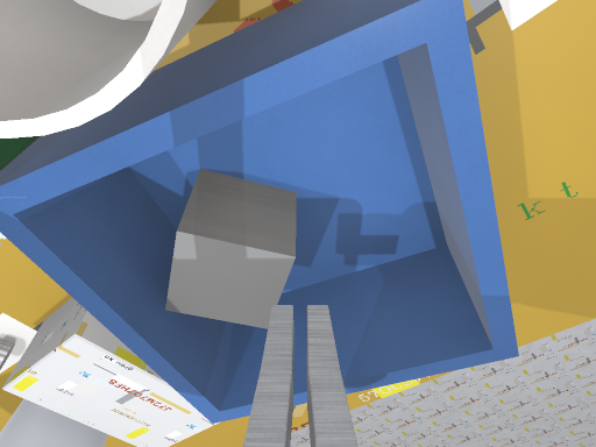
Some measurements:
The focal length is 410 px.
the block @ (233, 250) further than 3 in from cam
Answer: Yes
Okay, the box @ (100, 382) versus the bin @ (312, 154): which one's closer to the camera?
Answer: The bin
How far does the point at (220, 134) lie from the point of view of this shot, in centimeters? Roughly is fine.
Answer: 15 cm
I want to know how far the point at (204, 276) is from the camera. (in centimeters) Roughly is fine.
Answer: 14 cm
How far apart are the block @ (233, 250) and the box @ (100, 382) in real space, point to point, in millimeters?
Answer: 103 mm
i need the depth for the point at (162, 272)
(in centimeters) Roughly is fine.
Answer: 16 cm
